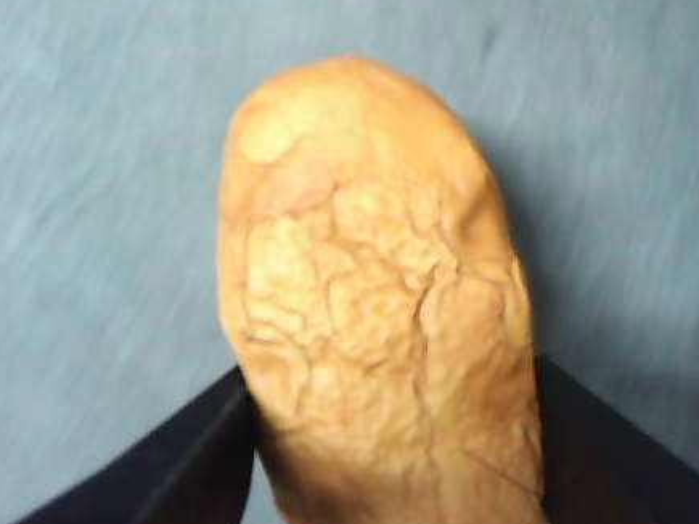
foreground pick, the large orange-brown oval potato @ (381, 309) vs the surface at (675, 82) ... the large orange-brown oval potato @ (381, 309)
Euclidean distance the surface at (85, 365) to the large orange-brown oval potato @ (381, 309) ... 86 mm
the surface at (460, 415) distance from viewpoint ... 100 mm
the surface at (478, 474) z distance from camera ... 101 mm
farther item, the surface at (400, 328) vs the surface at (85, 365) ... the surface at (85, 365)
